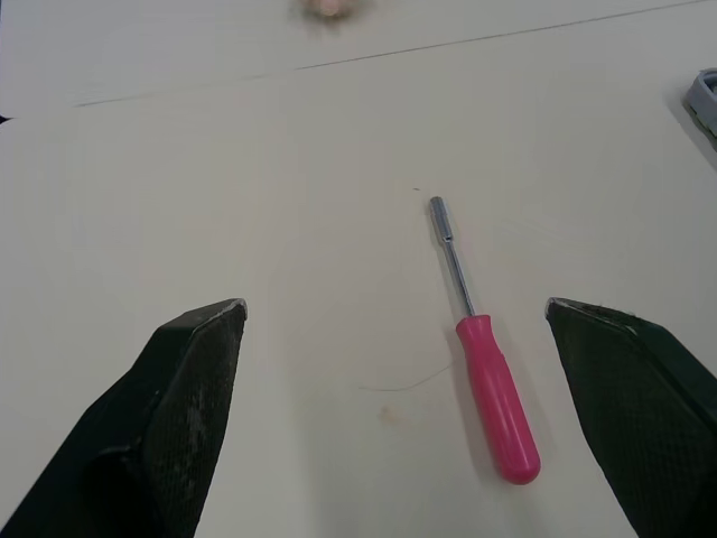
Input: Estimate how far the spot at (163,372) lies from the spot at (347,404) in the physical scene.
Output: 17.8 centimeters.
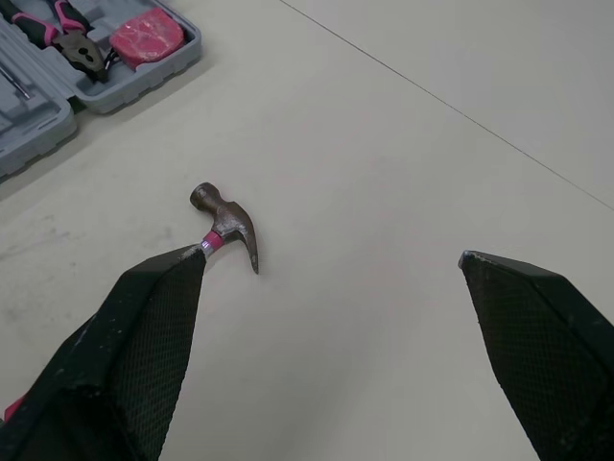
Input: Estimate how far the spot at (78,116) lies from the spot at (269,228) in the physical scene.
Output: 18.6 centimeters.
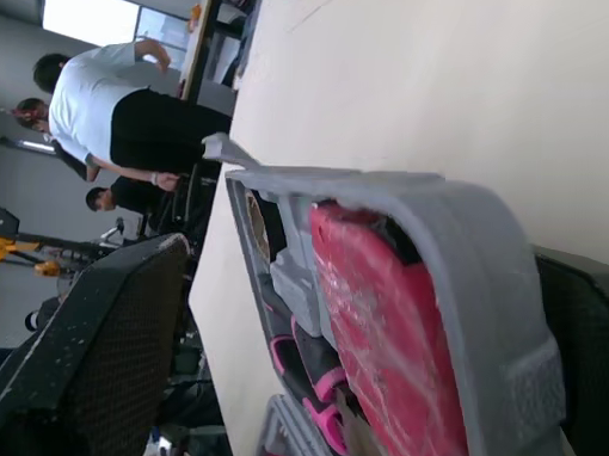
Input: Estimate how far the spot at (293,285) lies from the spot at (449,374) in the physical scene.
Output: 9.1 centimeters.
